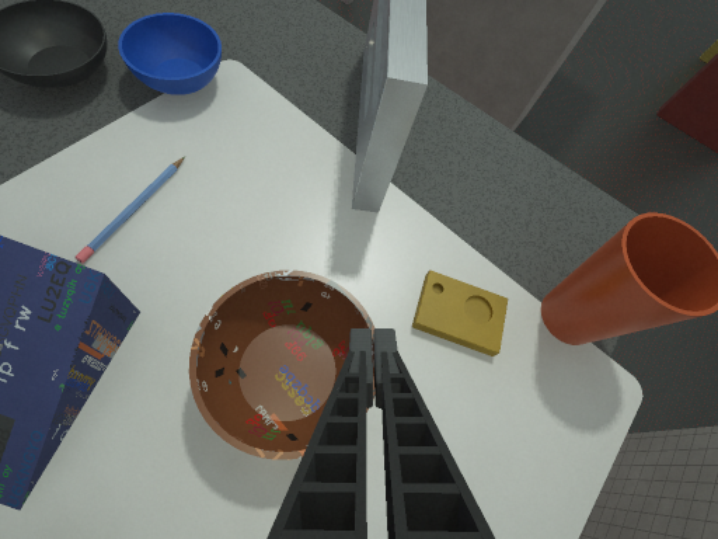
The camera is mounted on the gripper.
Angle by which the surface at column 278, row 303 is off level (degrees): 59 deg
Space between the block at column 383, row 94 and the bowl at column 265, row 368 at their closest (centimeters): 10 centimetres
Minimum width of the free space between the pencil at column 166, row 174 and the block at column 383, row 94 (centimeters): 15 centimetres
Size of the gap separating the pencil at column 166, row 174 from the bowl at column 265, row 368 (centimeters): 12 centimetres
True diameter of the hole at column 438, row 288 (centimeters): 1 centimetre
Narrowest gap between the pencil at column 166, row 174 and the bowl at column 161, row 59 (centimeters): 6 centimetres
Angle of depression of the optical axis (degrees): 63 deg
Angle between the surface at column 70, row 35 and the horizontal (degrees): 38 deg
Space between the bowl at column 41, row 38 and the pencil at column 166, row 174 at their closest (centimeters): 11 centimetres
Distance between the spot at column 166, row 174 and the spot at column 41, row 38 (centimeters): 20 centimetres
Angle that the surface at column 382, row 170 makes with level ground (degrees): 90 deg
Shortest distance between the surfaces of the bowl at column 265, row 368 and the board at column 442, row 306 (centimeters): 5 centimetres
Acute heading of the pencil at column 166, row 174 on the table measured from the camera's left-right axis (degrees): 61 deg
